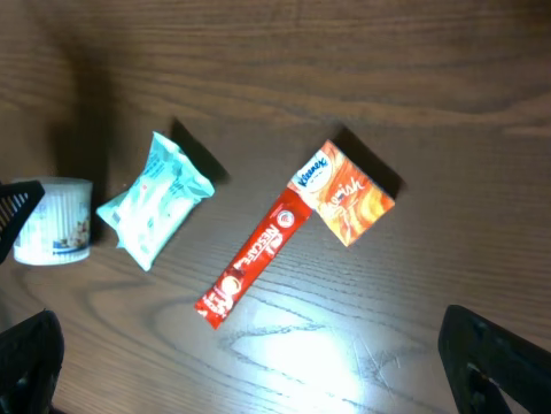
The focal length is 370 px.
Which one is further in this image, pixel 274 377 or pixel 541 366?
pixel 274 377

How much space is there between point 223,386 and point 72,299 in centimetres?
21.4

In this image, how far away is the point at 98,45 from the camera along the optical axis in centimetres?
39.7

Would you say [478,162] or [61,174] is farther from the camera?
[61,174]

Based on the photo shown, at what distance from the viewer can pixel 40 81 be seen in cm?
42.6

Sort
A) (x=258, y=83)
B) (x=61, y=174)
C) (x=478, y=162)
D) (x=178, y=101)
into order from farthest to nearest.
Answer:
(x=61, y=174), (x=178, y=101), (x=258, y=83), (x=478, y=162)

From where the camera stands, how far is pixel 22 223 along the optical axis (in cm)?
30.1

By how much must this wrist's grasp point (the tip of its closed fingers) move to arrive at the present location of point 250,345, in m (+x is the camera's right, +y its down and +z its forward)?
(-0.017, 0.103, 0.274)

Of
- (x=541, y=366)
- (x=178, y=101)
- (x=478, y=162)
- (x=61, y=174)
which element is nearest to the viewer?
(x=541, y=366)

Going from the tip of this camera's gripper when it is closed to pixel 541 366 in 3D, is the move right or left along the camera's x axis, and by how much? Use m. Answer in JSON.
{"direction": "right", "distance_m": 0.055}

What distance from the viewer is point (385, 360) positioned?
331mm

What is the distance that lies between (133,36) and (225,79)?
4.77 inches

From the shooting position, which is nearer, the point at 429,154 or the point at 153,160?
the point at 429,154

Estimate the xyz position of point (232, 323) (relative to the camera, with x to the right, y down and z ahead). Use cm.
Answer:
(-4.4, 11.7, 37.3)

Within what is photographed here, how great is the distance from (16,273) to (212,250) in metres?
0.295

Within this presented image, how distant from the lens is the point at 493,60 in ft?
0.957

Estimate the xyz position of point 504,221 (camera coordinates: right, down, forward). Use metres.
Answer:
(0.174, 0.011, 0.298)

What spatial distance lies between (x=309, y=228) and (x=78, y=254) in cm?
23.6

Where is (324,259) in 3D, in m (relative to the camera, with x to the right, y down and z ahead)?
(0.043, 0.047, 0.341)

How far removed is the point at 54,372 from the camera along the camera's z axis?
0.291ft

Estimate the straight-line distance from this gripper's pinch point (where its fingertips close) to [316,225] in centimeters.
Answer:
25.1

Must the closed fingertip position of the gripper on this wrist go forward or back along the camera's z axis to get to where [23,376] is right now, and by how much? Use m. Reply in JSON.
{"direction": "back", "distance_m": 0.019}

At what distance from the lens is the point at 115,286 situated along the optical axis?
41.4 cm

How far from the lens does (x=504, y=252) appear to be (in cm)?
29.9

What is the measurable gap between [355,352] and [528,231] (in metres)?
0.168

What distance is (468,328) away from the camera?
88 millimetres

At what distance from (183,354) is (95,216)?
0.184m
